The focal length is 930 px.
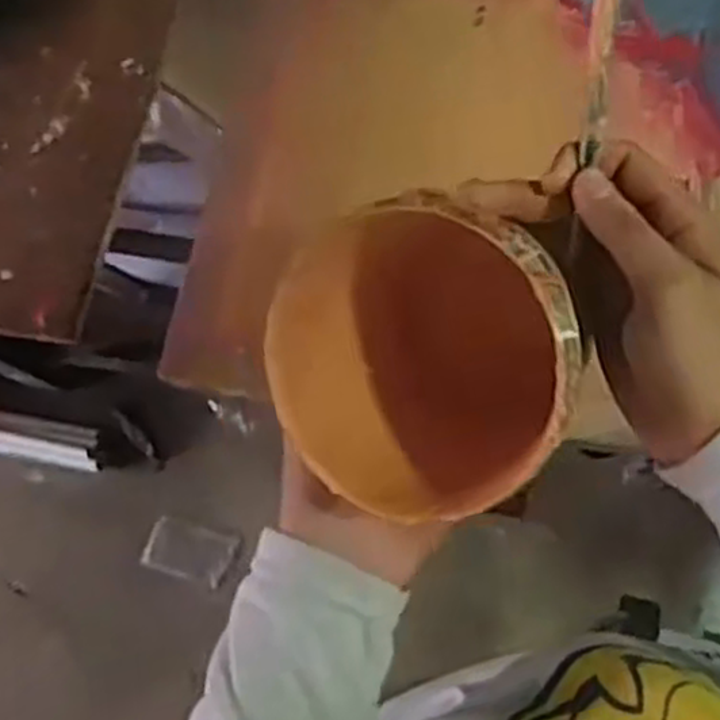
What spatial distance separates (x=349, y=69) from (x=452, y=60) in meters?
0.083

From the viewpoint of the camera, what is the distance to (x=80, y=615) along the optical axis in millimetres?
1613

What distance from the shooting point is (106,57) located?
0.765 metres

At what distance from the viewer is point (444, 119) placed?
713mm

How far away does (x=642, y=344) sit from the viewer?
0.357 metres

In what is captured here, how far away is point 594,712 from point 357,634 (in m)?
0.111

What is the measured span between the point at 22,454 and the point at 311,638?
1337mm

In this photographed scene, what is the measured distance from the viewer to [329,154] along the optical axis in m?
0.722

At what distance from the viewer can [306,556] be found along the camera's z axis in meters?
0.424

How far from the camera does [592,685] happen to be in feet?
1.412

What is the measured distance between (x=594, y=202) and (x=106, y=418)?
1.348 metres

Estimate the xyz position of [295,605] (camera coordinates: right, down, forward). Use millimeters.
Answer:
(-24, 104, 418)

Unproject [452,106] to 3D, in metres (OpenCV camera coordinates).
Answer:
(0.075, -0.201, 0.716)

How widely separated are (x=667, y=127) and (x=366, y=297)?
13.06 inches

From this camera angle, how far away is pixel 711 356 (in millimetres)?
348

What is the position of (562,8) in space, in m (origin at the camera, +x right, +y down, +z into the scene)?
(0.163, -0.283, 0.710)

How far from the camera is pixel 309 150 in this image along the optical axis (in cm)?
72.5
